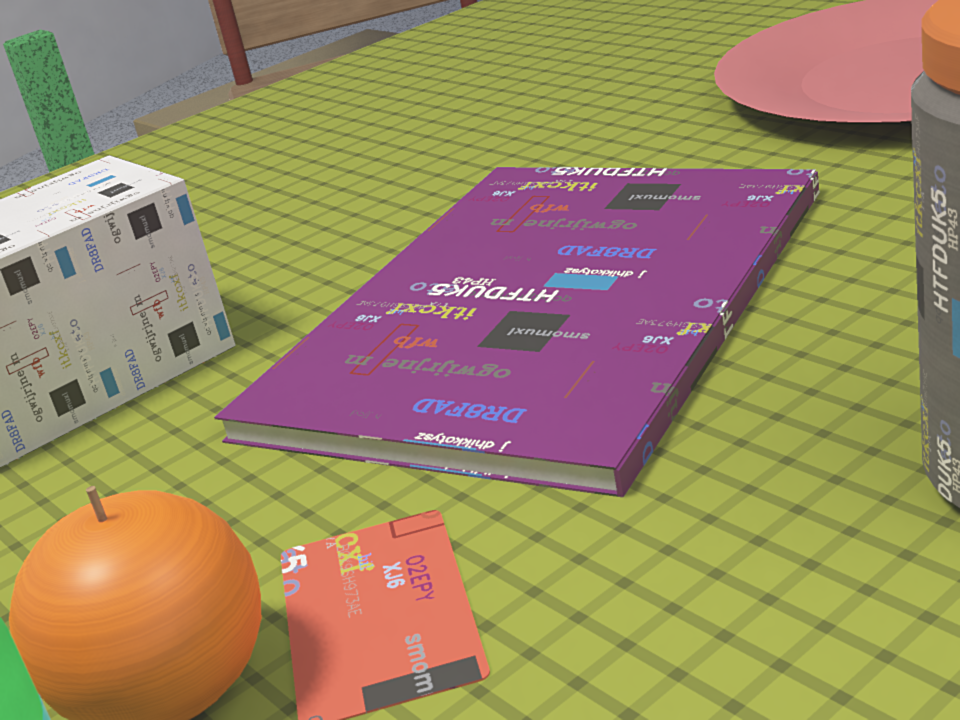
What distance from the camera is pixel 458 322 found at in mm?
531

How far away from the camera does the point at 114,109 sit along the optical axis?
12.762 feet

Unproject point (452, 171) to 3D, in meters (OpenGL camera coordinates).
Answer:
(-0.015, 0.102, -0.719)

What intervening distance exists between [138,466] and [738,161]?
33.1 centimetres

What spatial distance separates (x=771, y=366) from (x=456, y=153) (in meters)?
0.31

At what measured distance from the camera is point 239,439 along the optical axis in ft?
1.65

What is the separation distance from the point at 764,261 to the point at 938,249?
0.19 meters

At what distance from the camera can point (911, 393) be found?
447 mm

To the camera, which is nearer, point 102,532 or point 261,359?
point 102,532

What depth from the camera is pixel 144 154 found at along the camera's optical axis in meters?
0.85

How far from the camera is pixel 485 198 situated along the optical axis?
64.3 cm

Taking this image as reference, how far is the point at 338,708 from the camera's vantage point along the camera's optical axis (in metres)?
0.36

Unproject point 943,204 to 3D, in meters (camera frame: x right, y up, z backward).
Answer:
(0.119, 0.040, -0.340)

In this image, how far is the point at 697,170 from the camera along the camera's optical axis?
62.4 centimetres

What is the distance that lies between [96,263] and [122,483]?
9.2 centimetres

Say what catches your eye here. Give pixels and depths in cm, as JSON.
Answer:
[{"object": "card", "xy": [378, 619], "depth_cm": 39.3}]

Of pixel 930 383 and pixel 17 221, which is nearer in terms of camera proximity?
pixel 930 383

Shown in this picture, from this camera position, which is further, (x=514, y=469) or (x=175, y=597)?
(x=514, y=469)
